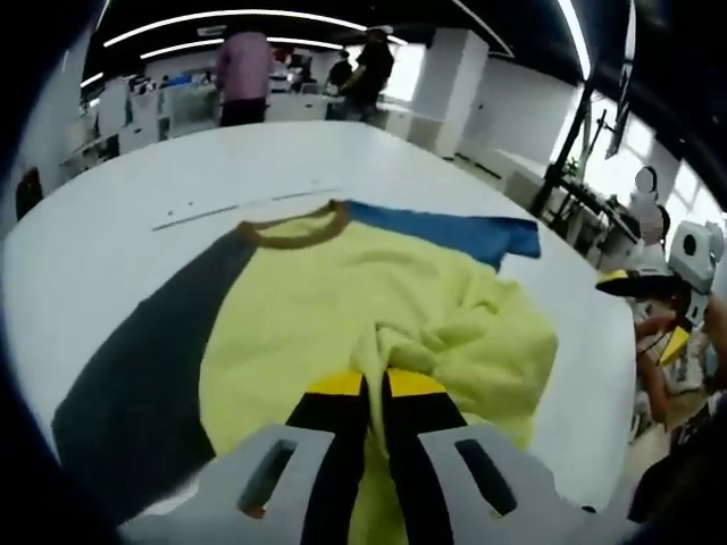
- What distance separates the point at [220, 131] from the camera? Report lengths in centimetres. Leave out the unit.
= 56.6
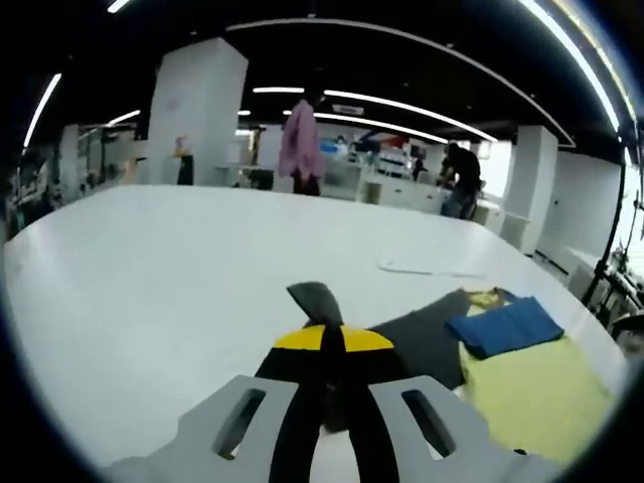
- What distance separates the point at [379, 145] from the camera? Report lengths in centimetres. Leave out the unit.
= 562.9
